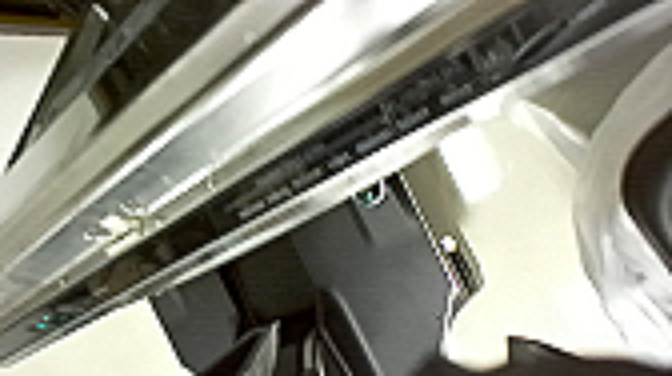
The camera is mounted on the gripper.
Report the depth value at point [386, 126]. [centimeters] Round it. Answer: It's 17 cm away.
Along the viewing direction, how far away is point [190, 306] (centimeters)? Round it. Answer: Roughly 75 cm.
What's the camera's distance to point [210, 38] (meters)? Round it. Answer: Roughly 0.15 m from the viewpoint.
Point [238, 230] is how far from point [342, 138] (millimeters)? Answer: 99 mm or so.
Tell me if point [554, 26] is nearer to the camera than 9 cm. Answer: No.
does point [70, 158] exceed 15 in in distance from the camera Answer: No.
